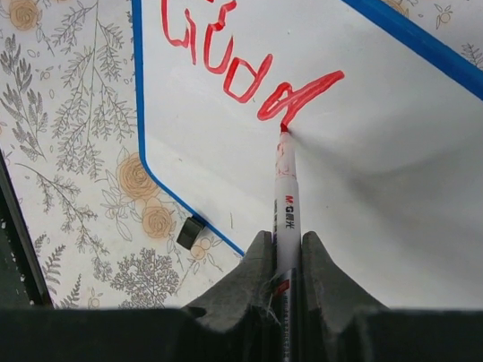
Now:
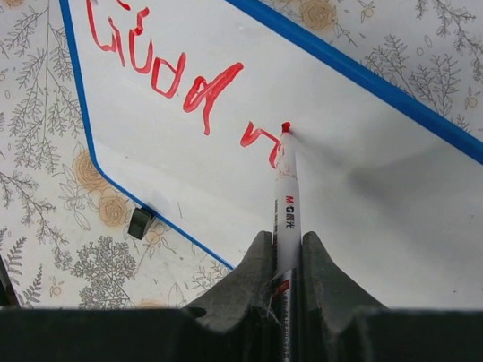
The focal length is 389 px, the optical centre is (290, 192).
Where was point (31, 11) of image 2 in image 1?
[80, 6]
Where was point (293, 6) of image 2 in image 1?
hidden
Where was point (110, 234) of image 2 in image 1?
[153, 246]
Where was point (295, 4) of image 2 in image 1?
hidden
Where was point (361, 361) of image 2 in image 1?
on the gripper
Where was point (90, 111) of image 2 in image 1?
[145, 119]
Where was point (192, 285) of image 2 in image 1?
hidden
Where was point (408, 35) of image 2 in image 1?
out of view
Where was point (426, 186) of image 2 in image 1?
out of view
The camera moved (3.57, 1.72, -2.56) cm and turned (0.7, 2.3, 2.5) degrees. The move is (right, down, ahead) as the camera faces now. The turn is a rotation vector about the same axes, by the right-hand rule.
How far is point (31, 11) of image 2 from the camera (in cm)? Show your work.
Match in image 1: (80, 6)
Lens distortion: small
With the camera's turn undone = (80, 6) rotated by (-0.7, -2.3, -2.5) degrees = (53, 17)
Parallax in x = 53 - 31 = 22 px
Pixels from centre = 53 - 290 = -237 px
Depth = (focal length * move right - pixels from centre * move ahead) / parallax = (389 * 3.57 - (-237) * (-2.56)) / 22 = (1388.73 - 606.72) / 22 = 782.01 / 22 = 35.5 cm
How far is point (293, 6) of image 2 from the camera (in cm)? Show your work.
Match in image 1: hidden, so can't triangulate
Depth ≈ 33.5 cm
